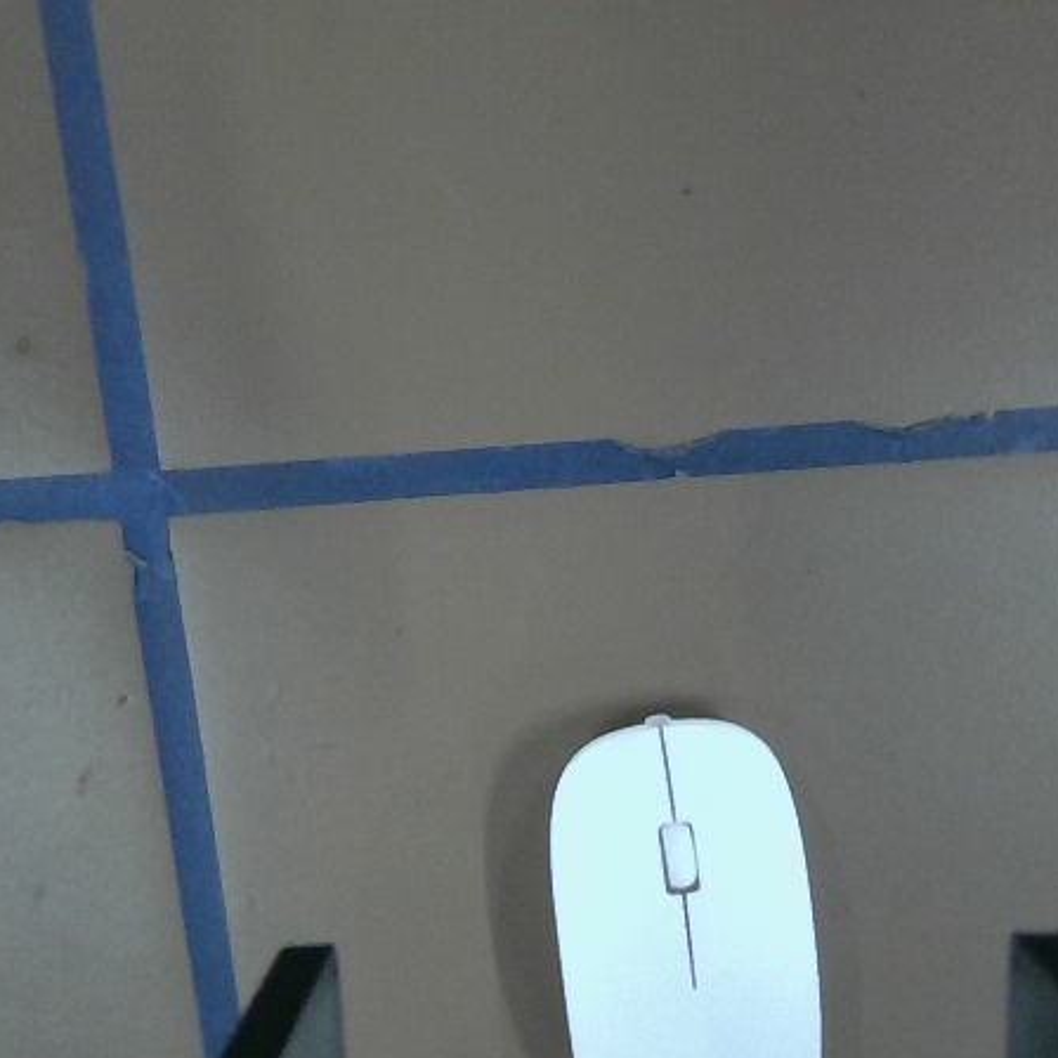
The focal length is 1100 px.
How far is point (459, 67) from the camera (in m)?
0.222
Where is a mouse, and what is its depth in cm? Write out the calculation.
Location: (678, 856)
Edge pixels: (559, 940), (810, 914)
Size in the image = √((810 − 559)² + (940 − 914)²) = 252 px
True size ≈ 5.6 cm
Distance from the camera = focal length × true size / size in the image = 1100 × 5.6 / 252 = 24.4 cm
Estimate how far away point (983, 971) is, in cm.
27.7
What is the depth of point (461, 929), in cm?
26.5
